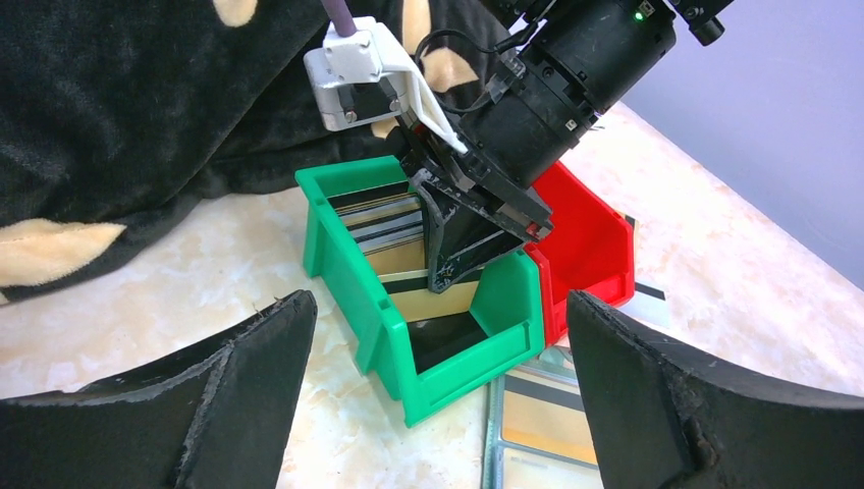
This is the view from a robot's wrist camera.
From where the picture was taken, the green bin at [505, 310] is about 33 centimeters away.
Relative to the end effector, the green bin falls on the right.
